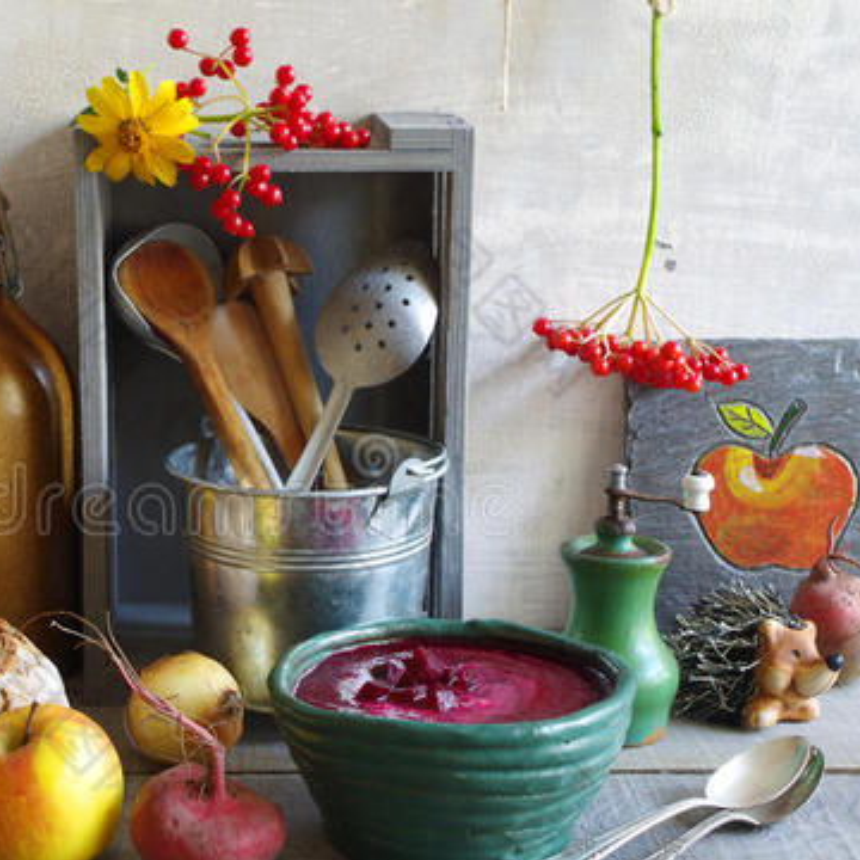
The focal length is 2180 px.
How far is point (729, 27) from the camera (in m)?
1.27
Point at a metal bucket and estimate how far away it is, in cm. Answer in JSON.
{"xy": [306, 550], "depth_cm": 116.0}
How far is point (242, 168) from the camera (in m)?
1.17
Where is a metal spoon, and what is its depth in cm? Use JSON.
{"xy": [717, 794], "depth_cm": 110.0}
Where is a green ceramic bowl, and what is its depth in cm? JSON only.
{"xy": [450, 763], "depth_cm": 99.7}
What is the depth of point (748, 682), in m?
1.20
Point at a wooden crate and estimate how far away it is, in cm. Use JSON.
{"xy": [168, 404], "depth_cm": 132.3}
